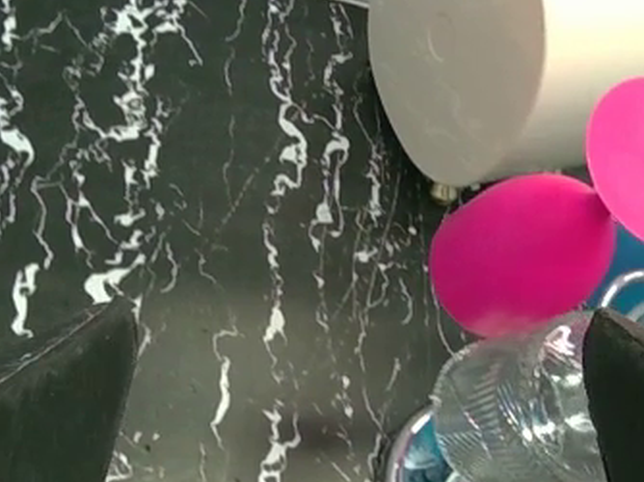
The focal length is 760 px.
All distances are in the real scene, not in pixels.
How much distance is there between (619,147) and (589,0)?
0.242m

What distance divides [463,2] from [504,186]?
21.5cm

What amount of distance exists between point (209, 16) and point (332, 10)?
127mm

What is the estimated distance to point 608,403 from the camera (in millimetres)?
131

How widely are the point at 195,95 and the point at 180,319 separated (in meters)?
0.204

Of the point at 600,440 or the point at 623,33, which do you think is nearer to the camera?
the point at 600,440

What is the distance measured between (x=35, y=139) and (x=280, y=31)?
0.821 ft

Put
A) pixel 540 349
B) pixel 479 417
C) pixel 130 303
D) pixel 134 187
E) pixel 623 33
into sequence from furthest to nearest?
pixel 134 187 → pixel 130 303 → pixel 623 33 → pixel 479 417 → pixel 540 349

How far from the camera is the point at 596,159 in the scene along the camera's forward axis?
0.930 ft

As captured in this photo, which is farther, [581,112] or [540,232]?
[581,112]

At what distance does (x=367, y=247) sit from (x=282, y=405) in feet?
0.506

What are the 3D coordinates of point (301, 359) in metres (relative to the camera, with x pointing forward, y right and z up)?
(0.569, -0.014, -0.088)

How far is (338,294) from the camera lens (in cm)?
60.3

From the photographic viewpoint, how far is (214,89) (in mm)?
658

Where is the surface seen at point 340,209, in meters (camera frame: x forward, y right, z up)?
(0.641, 0.016, 0.027)

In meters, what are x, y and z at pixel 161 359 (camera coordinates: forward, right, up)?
(0.538, -0.112, -0.083)

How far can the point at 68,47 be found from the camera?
0.632m

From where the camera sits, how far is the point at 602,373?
134 millimetres

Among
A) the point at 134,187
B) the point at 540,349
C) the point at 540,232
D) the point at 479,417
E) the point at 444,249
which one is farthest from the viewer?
the point at 134,187

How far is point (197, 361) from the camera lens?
0.545 metres

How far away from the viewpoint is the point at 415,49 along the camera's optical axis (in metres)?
0.619

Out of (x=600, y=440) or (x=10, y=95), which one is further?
(x=10, y=95)

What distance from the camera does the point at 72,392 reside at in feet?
0.398
